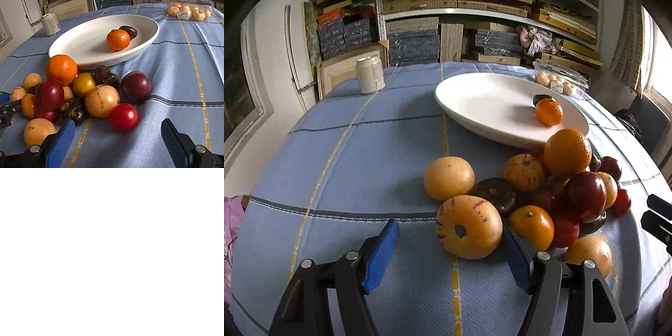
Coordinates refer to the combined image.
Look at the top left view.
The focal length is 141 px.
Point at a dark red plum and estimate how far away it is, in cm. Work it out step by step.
Location: (135, 86)
Edge pixels: (125, 75), (146, 99)
Span in the image = sqrt((146 - 125)**2 + (99 - 75)**2) = 32 px
Real span ~ 4.1 cm
Depth = focal length * real span / span in the image = 141 * 4.1 / 32 = 18.1 cm
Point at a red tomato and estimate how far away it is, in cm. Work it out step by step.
Location: (123, 116)
Edge pixels: (113, 127), (135, 107)
Span in the image = sqrt((135 - 113)**2 + (127 - 107)**2) = 30 px
Real span ~ 3.2 cm
Depth = focal length * real span / span in the image = 141 * 3.2 / 30 = 15.0 cm
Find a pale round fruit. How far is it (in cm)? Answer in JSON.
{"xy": [101, 100], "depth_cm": 16.4}
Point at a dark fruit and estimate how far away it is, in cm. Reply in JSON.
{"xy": [128, 31], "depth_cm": 28.0}
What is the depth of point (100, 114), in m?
0.166
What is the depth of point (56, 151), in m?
0.074
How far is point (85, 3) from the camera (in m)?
1.223
